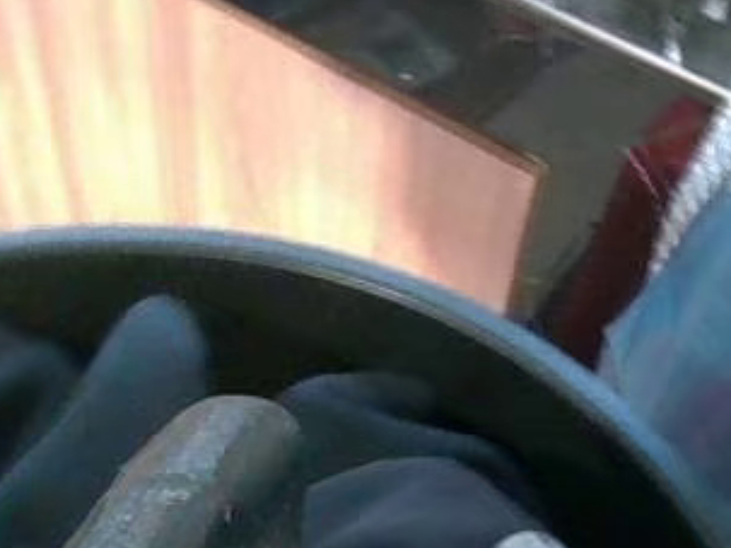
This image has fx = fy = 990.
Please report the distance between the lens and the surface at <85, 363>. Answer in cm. 28.6 cm
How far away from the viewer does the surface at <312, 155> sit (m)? 0.784 m
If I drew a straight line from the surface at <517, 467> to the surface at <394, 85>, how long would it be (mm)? 461 mm
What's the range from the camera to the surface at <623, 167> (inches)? 23.3 in
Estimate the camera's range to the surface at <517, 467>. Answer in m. 0.265 m
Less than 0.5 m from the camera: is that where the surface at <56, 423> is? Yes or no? Yes
